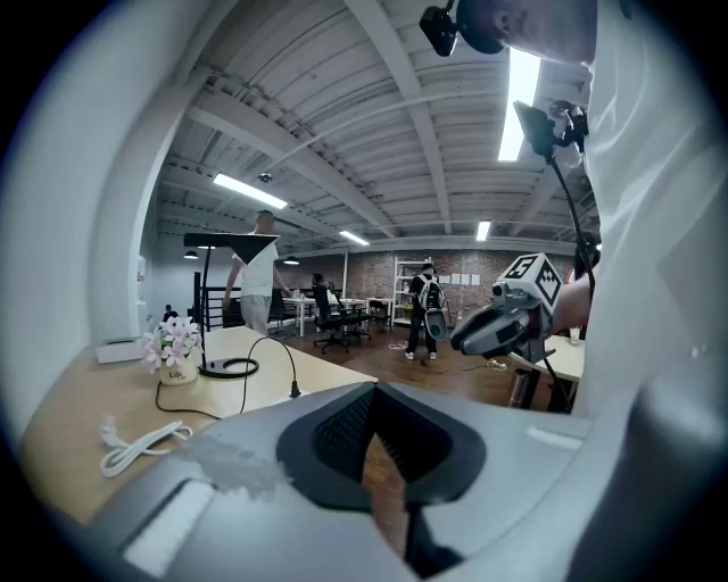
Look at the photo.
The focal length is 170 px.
Is the spot at pixel (373, 206) less than 8 feet away from where the picture was taken? Format: JSON
Answer:
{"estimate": false}
If I'm looking through this camera, how far away is the spot at pixel (454, 259) in feet? Format: JSON
Answer:
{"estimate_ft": 14.3}
Please tell me the depth of the spot at pixel (400, 206) as seen from the camera. Measure in feet. Format: JSON
Answer:
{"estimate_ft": 11.3}
What's the z-distance of the spot at pixel (308, 234) from the camera in feet? Format: JSON
Answer:
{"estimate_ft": 15.9}
Where along the depth axis is the spot at pixel (253, 161), counting from the camera in feet? Format: JSON
Answer:
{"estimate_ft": 6.6}
